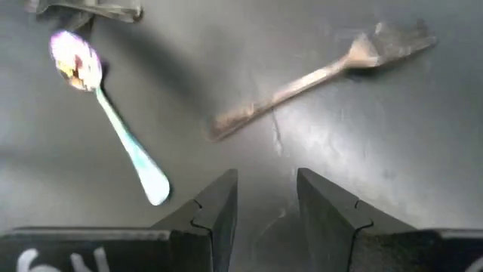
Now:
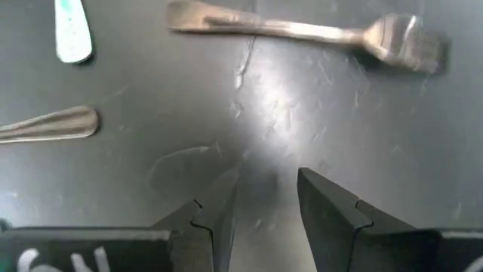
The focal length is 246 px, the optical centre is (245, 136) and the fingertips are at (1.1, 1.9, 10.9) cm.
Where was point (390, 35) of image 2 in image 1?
[371, 45]
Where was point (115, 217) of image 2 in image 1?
out of view
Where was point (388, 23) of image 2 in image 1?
[362, 38]
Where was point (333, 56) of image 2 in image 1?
[337, 85]
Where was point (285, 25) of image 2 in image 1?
[287, 88]
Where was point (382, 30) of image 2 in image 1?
[361, 45]
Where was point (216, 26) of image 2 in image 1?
[242, 121]
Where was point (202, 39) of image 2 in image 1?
[238, 134]
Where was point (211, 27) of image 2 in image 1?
[239, 124]
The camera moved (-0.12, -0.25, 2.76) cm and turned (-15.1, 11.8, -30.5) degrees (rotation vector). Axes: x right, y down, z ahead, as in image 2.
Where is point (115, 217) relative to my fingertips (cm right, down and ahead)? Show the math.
Match in image 1: out of view, so can't triangulate
Depth by eye ≈ 14.6 cm
Right of the camera = (x − centre x) × depth ÷ focal length = (115 − 245) × 14.6 ÷ 246 = -7.7 cm
Down from the camera = (y − centre y) × depth ÷ focal length = (217 − 136) × 14.6 ÷ 246 = 4.8 cm
From the fingertips = (right, down, depth) − fingertips = (-7.7, 4.8, 14.6) − (1.1, 1.9, 10.9) = (-8.8, 2.9, 3.7) cm
If I closed now, would that point be between the fingertips? no
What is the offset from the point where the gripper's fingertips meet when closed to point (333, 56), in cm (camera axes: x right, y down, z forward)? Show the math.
Match in image 1: (337, 85)
Lens distortion: small
Corrected for the turn = (337, 85) rotated by (15.1, -11.8, 30.5) degrees = (318, 64)
Shift in x = 318 − 333 = -15 px
Pixels from centre = 318 − 245 = 73 px
Depth = (focal length × move right − pixels from centre × move ahead) ÷ shift = (246 × (-0.12) − 73 × 2.76) ÷ (-15) = (-29.52 − 201.48) ÷ (-15) = -231 ÷ (-15) = 15.4 cm
Right of the camera = (x − centre x) × depth ÷ focal length = (333 − 245) × 15.4 ÷ 246 = 5.5 cm
Down from the camera = (y − centre y) × depth ÷ focal length = (56 − 136) × 15.4 ÷ 246 = -5.0 cm
From the fingertips = (right, down, depth) − fingertips = (5.5, -5.0, 15.4) − (1.1, 1.9, 10.9) = (4.4, -6.9, 4.5) cm
If I closed now, would that point be between the fingertips? no
